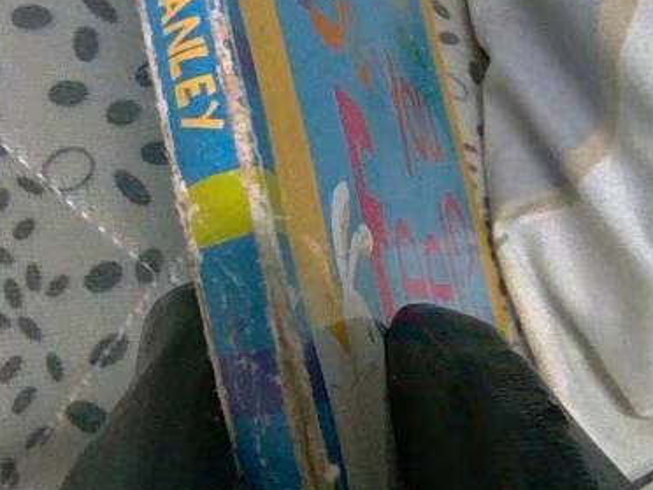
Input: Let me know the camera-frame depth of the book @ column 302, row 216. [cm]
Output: about 8.3 cm
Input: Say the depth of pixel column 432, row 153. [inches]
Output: about 8.0 in
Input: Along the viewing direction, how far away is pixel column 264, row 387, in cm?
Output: about 6.7 cm
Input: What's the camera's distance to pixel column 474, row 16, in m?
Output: about 0.245 m
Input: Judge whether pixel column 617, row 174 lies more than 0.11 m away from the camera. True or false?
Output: true
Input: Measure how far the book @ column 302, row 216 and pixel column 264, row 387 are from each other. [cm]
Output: about 2.3 cm
